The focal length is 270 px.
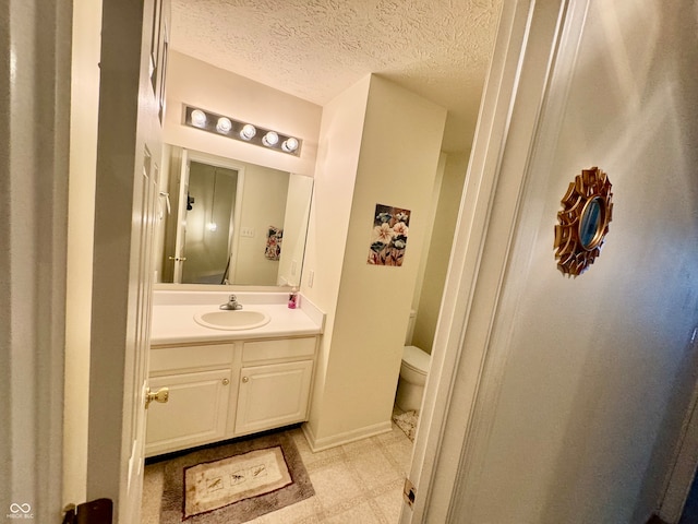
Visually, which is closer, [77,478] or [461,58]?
[77,478]

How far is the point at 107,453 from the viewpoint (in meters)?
0.41

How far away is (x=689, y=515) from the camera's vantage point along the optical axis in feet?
5.14

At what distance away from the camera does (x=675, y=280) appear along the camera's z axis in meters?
1.10

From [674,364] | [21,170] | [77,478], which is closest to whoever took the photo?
[21,170]

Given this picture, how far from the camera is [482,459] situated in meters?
0.65

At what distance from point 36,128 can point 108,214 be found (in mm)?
152

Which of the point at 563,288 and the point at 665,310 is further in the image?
the point at 665,310

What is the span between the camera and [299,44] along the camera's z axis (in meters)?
1.41

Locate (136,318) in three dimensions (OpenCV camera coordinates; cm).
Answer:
(-42, 11, 55)

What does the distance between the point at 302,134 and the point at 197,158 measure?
759mm

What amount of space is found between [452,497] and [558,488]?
0.58 m

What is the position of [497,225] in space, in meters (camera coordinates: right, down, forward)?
(0.32, -0.08, 0.59)

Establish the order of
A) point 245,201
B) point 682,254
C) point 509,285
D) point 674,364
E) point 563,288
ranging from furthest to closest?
1. point 245,201
2. point 674,364
3. point 682,254
4. point 563,288
5. point 509,285

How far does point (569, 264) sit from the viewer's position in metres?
0.69

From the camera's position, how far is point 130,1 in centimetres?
36

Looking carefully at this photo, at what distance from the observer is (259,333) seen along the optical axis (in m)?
1.65

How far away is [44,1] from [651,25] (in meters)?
1.24

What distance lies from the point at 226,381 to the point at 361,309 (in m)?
0.92

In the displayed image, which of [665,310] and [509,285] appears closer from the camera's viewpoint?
[509,285]

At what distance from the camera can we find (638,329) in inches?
40.0

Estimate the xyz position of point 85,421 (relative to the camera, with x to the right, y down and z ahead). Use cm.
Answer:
(-36, 22, 38)

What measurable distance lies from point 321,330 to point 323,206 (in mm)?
877
